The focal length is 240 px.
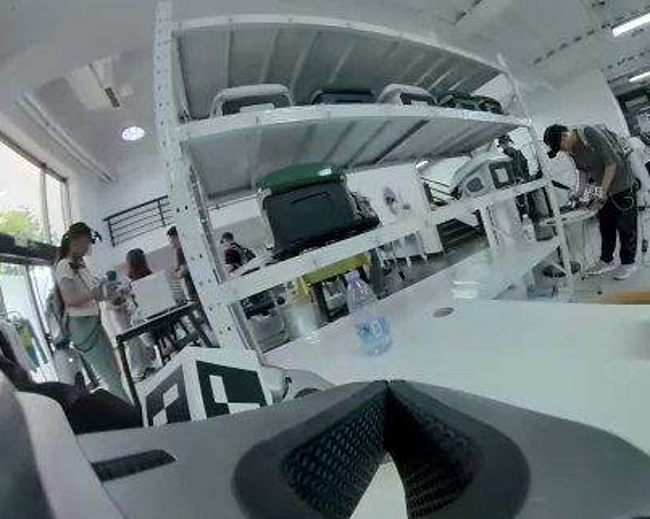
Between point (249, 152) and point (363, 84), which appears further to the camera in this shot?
point (363, 84)

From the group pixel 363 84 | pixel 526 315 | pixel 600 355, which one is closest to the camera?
pixel 600 355

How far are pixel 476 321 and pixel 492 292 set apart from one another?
0.54 meters

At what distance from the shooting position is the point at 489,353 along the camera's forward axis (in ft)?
1.08

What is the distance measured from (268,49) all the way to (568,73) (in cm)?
496.4

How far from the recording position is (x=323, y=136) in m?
0.88

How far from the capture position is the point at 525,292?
4.445 ft

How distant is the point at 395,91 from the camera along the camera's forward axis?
0.94 metres

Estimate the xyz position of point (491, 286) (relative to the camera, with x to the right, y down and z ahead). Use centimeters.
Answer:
(74.1, 12.5, 92.3)

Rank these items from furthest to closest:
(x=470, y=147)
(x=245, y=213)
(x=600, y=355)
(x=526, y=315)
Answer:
(x=245, y=213)
(x=470, y=147)
(x=526, y=315)
(x=600, y=355)

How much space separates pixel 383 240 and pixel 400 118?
0.48 metres

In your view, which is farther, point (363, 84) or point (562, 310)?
point (363, 84)

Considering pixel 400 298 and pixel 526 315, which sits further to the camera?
pixel 400 298

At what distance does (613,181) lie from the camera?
95.4 centimetres

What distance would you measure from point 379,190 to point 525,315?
3750 millimetres

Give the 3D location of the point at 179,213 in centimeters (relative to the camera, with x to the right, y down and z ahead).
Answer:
(-34.6, -10.5, 56.2)

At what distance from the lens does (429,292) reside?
46.29 inches

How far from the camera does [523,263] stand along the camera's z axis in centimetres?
101.2

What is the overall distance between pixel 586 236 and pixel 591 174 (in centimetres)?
76.1

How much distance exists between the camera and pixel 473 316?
0.48 meters

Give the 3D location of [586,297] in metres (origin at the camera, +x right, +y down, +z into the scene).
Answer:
(1.896, 0.296, 1.129)

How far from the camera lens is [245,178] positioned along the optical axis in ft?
3.48

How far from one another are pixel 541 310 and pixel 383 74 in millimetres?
1355
